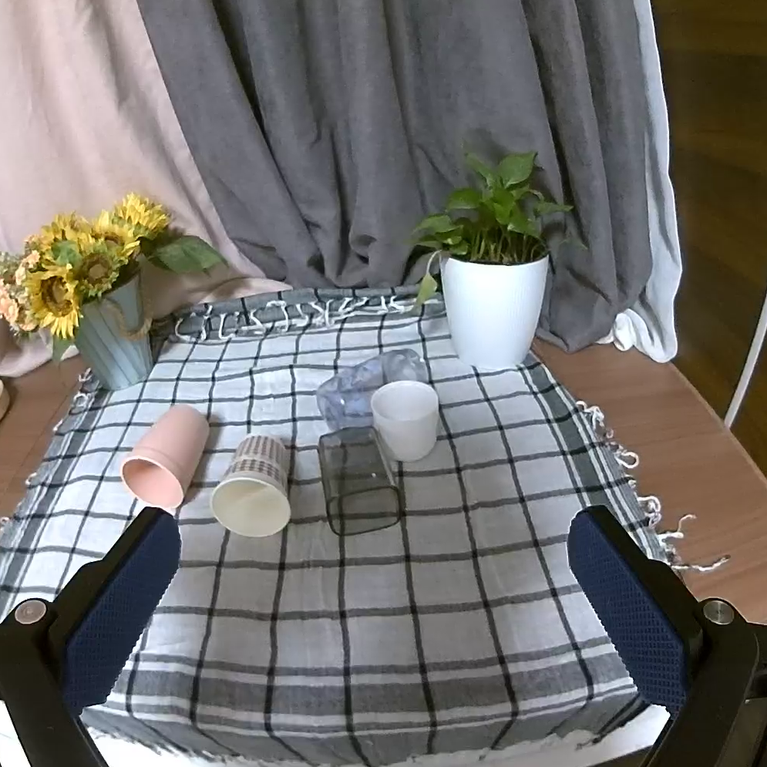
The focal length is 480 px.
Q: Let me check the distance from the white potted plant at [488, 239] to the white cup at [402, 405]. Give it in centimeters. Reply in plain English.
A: The distance from the white potted plant at [488, 239] to the white cup at [402, 405] is 24.3 centimeters.
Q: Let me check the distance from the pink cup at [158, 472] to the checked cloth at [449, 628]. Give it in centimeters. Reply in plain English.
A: The distance from the pink cup at [158, 472] to the checked cloth at [449, 628] is 33.3 centimeters.
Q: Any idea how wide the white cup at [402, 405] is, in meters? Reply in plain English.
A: The physical width of the white cup at [402, 405] comes out to 0.065 meters.
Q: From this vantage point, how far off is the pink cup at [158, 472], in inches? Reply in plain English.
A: From the lens, the pink cup at [158, 472] is about 18.3 inches away.
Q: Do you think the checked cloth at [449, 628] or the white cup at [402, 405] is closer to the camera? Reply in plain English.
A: When the checked cloth at [449, 628] and the white cup at [402, 405] are compared by distance to the camera, the closer is the checked cloth.
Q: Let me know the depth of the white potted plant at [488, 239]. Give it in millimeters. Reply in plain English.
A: The white potted plant at [488, 239] sits 564 millimeters from the camera.
